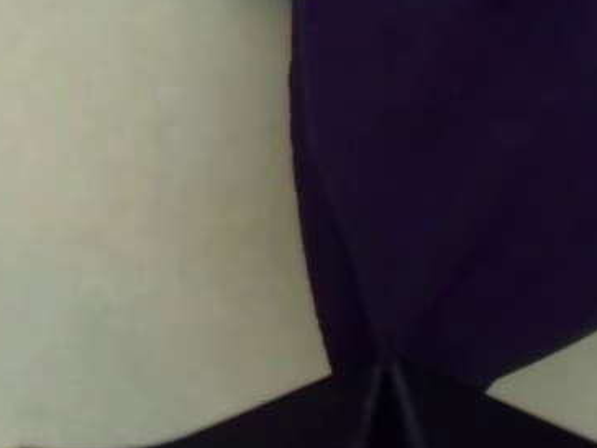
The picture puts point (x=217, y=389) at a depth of 23.6 cm.
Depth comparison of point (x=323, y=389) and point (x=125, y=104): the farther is point (x=125, y=104).
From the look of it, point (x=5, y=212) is 22.8 cm from the camera.
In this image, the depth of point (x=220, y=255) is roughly 24.0 cm.
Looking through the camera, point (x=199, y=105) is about 24.2 cm away.
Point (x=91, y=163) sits 23.5 cm from the camera.
